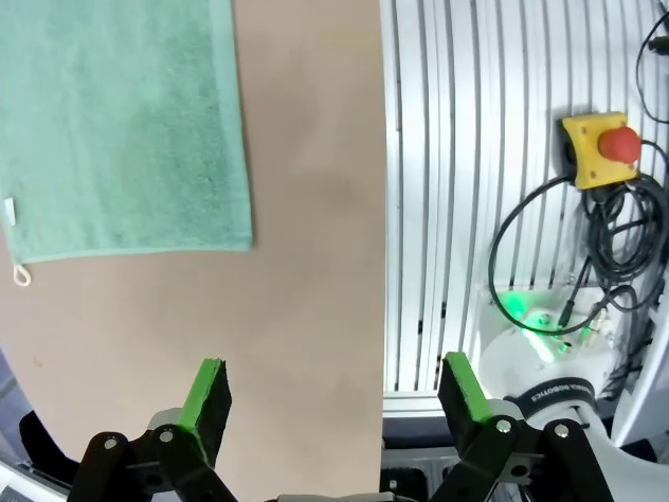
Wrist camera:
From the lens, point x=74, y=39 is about 260 millimetres away.
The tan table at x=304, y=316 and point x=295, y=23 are 249 millimetres apart.
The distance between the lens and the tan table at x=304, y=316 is 349 millimetres.
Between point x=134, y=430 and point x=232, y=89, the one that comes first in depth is point x=232, y=89.
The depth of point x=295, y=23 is 253 millimetres.
